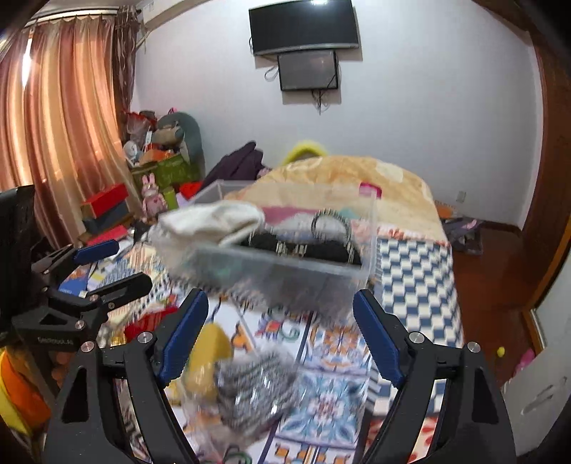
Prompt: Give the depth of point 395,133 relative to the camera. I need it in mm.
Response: approximately 1261 mm

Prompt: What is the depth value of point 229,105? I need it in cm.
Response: approximately 148.0 cm

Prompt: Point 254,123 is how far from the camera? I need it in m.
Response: approximately 1.527 m

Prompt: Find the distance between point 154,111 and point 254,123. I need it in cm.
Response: approximately 107.8 cm

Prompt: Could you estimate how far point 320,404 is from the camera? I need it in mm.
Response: approximately 140 mm

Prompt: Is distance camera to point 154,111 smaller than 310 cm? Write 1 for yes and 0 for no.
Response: 1

